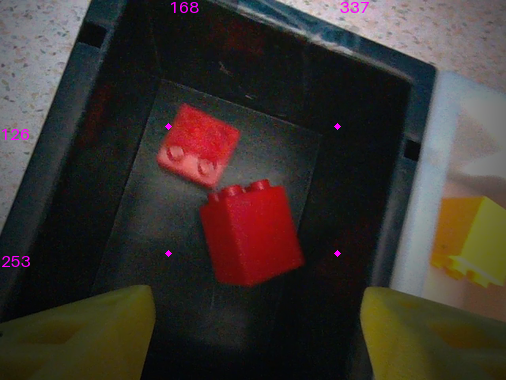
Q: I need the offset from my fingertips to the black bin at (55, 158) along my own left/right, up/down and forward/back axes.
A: left by 58 mm / up by 41 mm / forward by 13 mm
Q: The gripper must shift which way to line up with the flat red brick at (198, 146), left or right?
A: left
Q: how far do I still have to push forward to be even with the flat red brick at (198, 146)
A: about 77 mm
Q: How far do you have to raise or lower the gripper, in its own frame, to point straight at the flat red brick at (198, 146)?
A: up by 22 mm
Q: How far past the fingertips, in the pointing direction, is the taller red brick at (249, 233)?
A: about 44 mm
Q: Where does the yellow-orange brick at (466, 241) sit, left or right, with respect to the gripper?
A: right
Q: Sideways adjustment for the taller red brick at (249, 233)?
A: left by 4 mm
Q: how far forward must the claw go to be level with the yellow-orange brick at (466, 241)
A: about 69 mm
